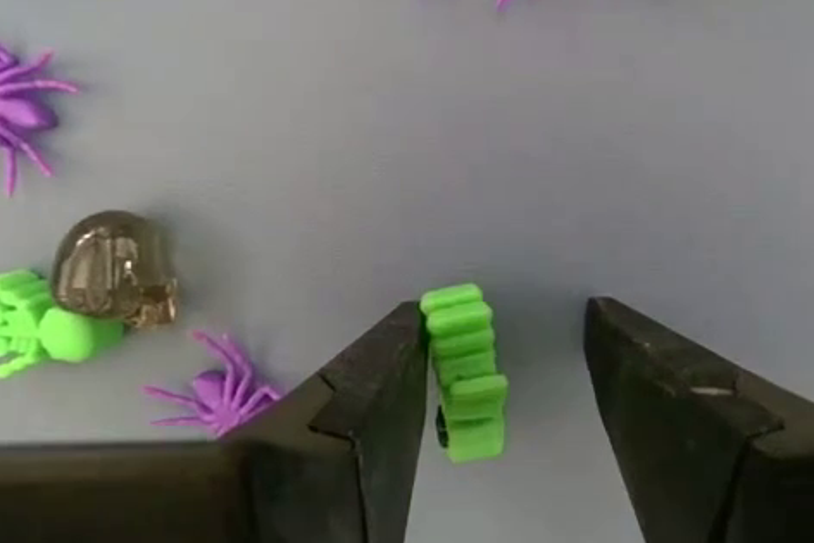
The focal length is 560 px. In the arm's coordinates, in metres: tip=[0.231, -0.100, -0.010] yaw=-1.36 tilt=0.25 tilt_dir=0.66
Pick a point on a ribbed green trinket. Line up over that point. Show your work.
Ribbed green trinket: pixel (464, 368)
Going straight down, the gripper lands at: (506, 335)
Gap right in the picture ≈ -0.008 m
Gap up in the picture ≈ -0.003 m
Picture right, in the arm's axes = (cos(yaw), sin(yaw)) = (cos(-1.36), sin(-1.36)) = (0.209, -0.978)
Picture up, in the arm's axes = (-sin(yaw), cos(yaw)) = (0.978, 0.209)
Move = gap right × picture right + gap up × picture up = -0.008 × (0.209, -0.978) + (-0.003) × (0.978, 0.209) = (-0.005, 0.007) m
Goal = tip + move = (0.231, -0.100) + (-0.005, 0.007) = (0.226, -0.093) m
Length of the move = √((-0.005)² + 0.007²) = 0.009 m
Lined up already (within 0.02 m)? 0.009 < 0.02, so yes
